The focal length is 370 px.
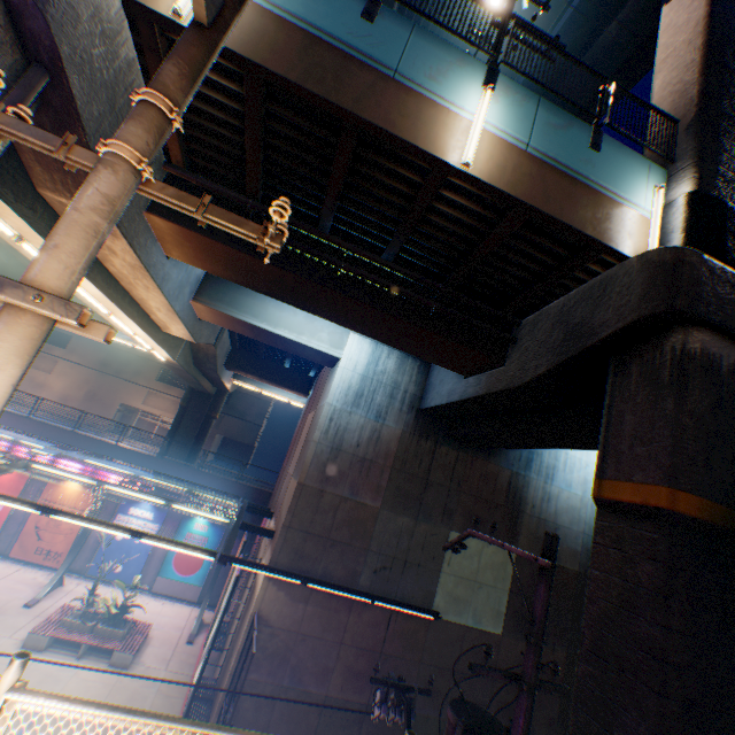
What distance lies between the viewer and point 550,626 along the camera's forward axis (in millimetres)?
14516

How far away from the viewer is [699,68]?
8.16m

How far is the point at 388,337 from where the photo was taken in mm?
10844

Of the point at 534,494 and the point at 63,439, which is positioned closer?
the point at 534,494

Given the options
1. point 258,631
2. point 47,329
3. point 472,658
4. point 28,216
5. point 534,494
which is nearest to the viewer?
point 47,329

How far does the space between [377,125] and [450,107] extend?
1.59 m

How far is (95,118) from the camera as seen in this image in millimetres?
5887

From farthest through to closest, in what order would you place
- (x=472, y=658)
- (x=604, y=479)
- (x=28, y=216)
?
(x=472, y=658) → (x=28, y=216) → (x=604, y=479)

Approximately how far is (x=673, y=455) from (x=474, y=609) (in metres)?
11.3

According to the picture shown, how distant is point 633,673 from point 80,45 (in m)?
11.7

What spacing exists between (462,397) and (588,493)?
9327 millimetres

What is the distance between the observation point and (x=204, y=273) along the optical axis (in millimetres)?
13711

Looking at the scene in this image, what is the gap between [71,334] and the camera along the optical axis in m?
40.9

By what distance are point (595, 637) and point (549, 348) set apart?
5.40 metres

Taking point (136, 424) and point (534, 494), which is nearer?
point (534, 494)

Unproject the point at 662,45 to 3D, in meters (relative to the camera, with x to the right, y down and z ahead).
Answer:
(7.78, -8.51, 9.70)

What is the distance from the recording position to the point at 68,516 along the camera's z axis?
973cm

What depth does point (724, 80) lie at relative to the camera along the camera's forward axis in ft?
26.3

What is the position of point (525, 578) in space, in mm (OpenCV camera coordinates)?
(6288, 8391, 14633)

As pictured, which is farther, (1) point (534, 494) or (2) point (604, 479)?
(1) point (534, 494)

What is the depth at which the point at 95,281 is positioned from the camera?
32.6 ft

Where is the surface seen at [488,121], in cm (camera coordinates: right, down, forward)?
(226, -460, 686)

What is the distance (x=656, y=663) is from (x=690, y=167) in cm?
878
